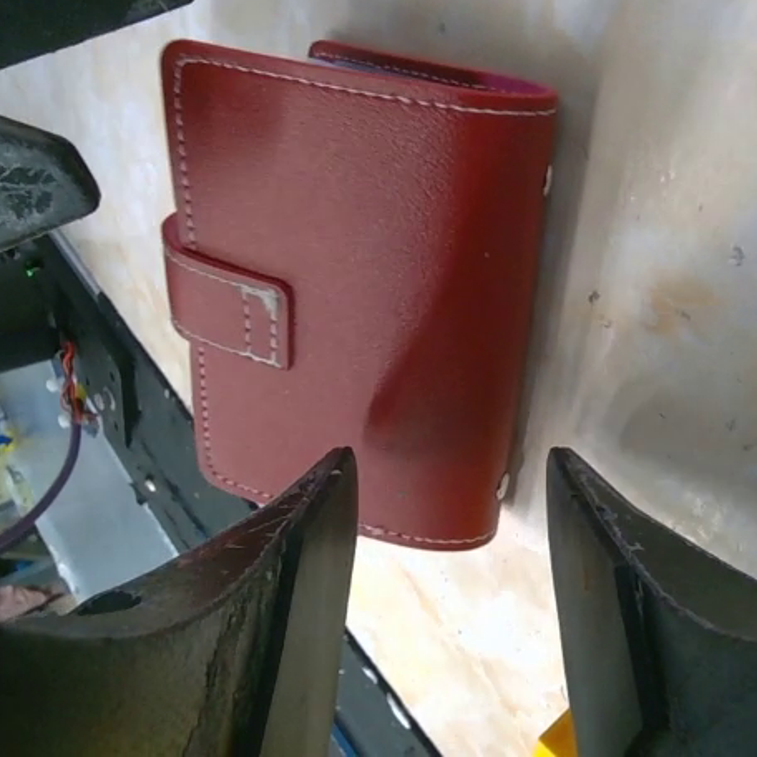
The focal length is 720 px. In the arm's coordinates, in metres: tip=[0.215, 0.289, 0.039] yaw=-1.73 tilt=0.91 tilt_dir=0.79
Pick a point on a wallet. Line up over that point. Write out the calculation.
Wallet: pixel (361, 158)
Where the gripper would land: (474, 451)
Gap right in the picture ≈ -0.011 m
Gap up in the picture ≈ 0.060 m
Picture right, in the arm's axes = (cos(yaw), sin(yaw)) = (cos(-1.73), sin(-1.73)) = (-0.159, -0.987)
Picture up, in the arm's axes = (-sin(yaw), cos(yaw)) = (0.987, -0.159)
Move = gap right × picture right + gap up × picture up = -0.011 × (-0.159, -0.987) + 0.060 × (0.987, -0.159) = (0.061, 0.001) m
New position = tip + move = (0.215, 0.289) + (0.061, 0.001) = (0.276, 0.290) m
Distance to move = √(0.061² + 0.001²) = 0.061 m
Lined up to begin with (within 0.02 m)? 0.061 ≥ 0.02, so no
